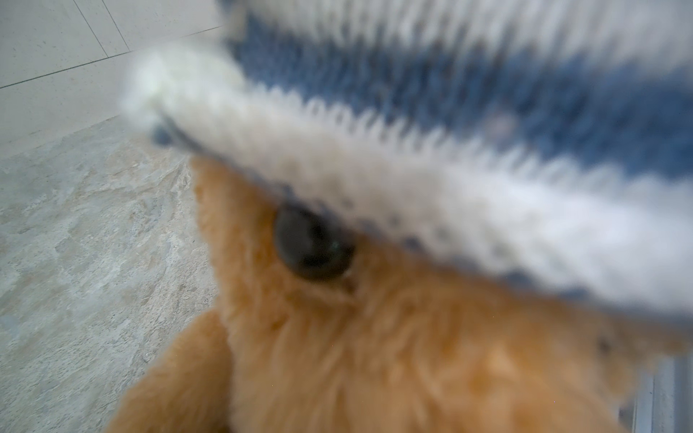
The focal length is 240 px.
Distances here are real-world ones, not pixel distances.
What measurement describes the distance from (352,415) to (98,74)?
648 mm

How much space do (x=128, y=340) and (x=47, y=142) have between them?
1.371 ft

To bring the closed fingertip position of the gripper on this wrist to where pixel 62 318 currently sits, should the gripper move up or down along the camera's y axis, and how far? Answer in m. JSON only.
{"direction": "down", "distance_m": 0.028}

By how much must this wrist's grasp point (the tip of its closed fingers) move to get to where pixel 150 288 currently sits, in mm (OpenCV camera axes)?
(-190, 5, 157)

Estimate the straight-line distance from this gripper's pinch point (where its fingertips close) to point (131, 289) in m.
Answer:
0.262

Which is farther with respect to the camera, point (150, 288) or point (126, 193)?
point (126, 193)

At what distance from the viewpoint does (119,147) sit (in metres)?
0.396

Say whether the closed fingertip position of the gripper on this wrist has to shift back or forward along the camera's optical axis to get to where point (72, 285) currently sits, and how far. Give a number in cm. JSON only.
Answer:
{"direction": "forward", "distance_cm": 16.0}

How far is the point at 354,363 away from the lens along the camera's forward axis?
2.49 inches

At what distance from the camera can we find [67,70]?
16.06 inches

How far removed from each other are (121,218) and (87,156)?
171mm

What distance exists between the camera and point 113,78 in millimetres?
454

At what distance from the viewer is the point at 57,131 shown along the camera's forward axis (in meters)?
0.429

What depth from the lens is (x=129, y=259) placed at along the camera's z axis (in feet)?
0.894

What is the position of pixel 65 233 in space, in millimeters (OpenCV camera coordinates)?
(-327, 3, 294)

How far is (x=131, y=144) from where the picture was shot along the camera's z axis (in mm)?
401

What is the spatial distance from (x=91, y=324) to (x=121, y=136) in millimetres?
328

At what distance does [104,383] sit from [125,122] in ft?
1.405

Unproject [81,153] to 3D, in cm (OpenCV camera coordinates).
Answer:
(-40.7, -11.7, 38.8)

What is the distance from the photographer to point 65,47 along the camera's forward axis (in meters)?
0.396

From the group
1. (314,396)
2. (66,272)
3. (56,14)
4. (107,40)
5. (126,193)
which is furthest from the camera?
(107,40)

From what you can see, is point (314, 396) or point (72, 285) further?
point (72, 285)

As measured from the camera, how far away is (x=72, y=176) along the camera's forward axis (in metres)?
0.355

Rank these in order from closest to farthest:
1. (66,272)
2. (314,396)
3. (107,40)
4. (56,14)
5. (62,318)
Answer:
(314,396)
(62,318)
(66,272)
(56,14)
(107,40)

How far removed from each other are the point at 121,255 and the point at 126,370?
0.127 m

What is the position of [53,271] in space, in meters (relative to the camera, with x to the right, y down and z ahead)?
(-0.307, 0.041, 0.264)

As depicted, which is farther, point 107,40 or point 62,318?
point 107,40
